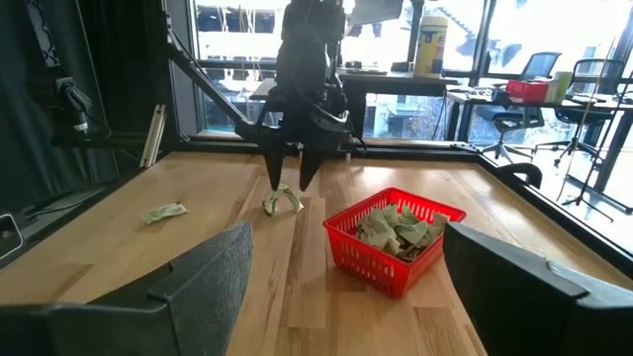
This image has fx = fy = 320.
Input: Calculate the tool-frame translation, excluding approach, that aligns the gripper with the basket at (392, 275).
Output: Right 5.8 cm, down 14.4 cm
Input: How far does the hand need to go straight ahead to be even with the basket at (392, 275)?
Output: Approximately 16.7 cm
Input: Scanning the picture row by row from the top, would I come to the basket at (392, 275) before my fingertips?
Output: No
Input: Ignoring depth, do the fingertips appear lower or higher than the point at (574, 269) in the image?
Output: Higher
